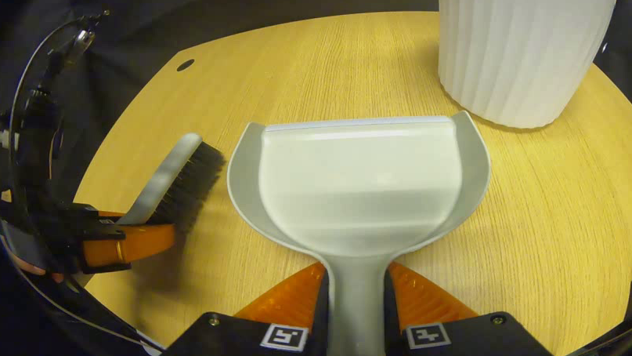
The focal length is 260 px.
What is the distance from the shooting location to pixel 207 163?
0.861ft

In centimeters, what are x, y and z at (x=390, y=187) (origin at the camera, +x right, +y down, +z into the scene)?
(5.4, 0.8, 17.6)

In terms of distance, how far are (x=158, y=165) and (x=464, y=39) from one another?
40.6cm

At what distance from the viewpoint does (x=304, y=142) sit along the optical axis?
20.5 centimetres

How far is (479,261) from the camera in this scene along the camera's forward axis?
0.158 metres

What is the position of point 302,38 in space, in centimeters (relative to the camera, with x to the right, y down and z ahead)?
(-3.6, -30.3, 41.6)

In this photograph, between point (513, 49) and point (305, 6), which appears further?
point (305, 6)

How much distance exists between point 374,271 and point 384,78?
0.907 ft

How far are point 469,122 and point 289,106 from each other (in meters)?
0.214

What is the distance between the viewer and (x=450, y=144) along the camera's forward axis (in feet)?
0.584

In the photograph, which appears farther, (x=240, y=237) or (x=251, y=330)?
(x=240, y=237)

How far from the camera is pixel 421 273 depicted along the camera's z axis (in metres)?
0.169

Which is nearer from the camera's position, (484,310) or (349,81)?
(484,310)

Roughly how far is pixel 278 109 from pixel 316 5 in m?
0.374

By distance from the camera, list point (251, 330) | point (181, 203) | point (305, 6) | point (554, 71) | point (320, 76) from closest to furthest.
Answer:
point (251, 330) < point (554, 71) < point (181, 203) < point (320, 76) < point (305, 6)

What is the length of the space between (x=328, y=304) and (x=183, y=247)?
19.0cm

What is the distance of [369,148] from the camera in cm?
19.2

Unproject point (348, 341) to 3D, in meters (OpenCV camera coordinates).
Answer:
(0.010, 0.085, 0.091)

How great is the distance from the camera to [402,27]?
1.217 feet

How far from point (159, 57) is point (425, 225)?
85.3 cm

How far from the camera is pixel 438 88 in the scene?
26.6 centimetres

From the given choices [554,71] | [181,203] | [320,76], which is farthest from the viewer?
[320,76]

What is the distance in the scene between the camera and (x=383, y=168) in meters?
0.183
